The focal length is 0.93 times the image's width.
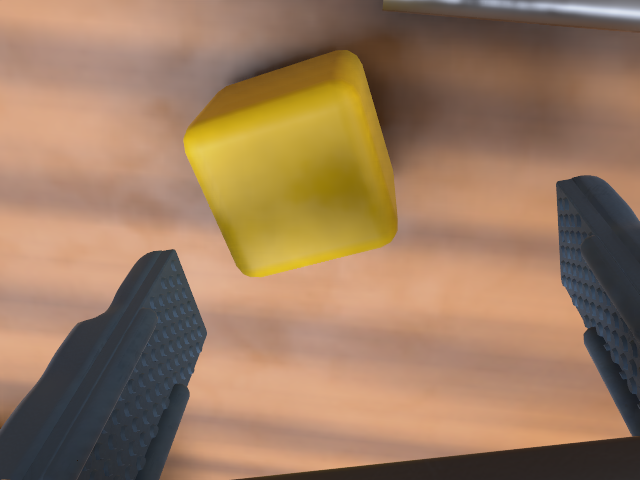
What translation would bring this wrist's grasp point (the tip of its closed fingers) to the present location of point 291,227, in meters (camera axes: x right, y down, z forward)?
(-0.019, -0.009, -0.001)

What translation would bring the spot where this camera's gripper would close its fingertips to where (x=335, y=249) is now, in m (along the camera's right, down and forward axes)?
(-0.008, -0.004, 0.002)

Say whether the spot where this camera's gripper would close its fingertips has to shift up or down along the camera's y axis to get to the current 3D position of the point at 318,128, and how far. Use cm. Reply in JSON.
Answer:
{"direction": "up", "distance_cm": 3.2}

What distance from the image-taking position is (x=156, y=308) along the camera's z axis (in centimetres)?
13.8

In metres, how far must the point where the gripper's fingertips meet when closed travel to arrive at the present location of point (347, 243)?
0.007

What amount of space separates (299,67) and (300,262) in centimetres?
5.4

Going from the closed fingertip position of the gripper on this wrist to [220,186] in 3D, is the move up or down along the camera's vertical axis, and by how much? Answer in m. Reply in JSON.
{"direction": "up", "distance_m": 0.019}

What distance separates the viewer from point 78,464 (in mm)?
95

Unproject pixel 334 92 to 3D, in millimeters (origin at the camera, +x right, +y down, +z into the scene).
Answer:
(3, -34, 137)

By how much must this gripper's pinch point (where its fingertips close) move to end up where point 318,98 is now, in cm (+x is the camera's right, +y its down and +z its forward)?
(-1.2, -3.9, -1.6)

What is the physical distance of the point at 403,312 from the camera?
217 mm

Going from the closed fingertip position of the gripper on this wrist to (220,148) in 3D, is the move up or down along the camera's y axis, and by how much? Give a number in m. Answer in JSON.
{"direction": "up", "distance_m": 0.028}

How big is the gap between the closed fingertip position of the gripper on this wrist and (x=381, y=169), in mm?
24

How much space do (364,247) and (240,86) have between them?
0.191 ft

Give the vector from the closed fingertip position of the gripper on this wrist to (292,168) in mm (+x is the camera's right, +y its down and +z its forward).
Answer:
(-18, -23, -9)

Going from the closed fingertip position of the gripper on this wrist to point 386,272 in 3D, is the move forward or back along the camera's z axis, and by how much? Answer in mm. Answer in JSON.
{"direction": "forward", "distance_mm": 57}

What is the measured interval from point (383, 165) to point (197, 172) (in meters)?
0.047

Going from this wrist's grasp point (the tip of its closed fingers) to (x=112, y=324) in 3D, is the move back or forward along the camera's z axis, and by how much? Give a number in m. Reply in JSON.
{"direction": "back", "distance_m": 0.028}

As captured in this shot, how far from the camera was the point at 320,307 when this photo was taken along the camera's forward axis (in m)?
0.219

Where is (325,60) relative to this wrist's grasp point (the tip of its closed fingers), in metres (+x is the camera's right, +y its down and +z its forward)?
(-0.010, -0.055, 0.008)
